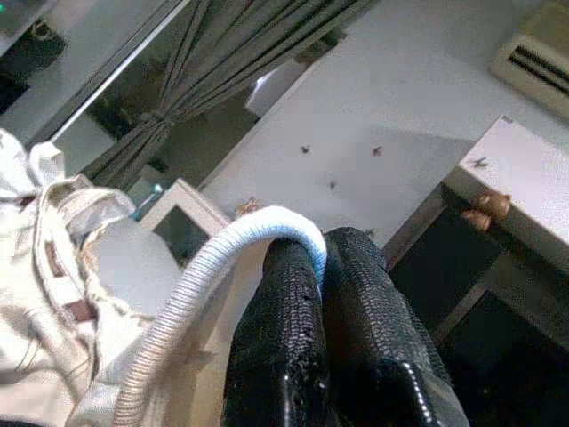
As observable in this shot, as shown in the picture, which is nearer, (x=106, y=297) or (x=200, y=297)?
(x=200, y=297)

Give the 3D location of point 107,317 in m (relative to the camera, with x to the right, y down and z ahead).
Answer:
(-0.200, 0.121, 0.407)

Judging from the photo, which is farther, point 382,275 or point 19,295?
point 19,295

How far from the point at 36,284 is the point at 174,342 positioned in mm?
473

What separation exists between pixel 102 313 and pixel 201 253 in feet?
1.31

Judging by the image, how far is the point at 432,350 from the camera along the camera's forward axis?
60 mm

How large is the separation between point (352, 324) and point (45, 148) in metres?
0.82

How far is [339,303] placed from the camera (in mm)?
68

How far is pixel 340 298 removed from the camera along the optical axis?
6.9cm

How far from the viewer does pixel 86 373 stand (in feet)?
1.19

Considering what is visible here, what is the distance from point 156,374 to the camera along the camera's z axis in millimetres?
75

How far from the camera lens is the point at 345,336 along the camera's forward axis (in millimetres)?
62

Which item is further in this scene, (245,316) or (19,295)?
(19,295)

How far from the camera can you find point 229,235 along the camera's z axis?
0.08 metres

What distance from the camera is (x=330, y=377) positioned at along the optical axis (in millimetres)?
62

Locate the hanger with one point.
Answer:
[215, 253]

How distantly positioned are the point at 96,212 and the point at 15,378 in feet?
0.95

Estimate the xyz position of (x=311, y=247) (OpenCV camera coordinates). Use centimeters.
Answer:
(0.6, 0.8, 8.1)
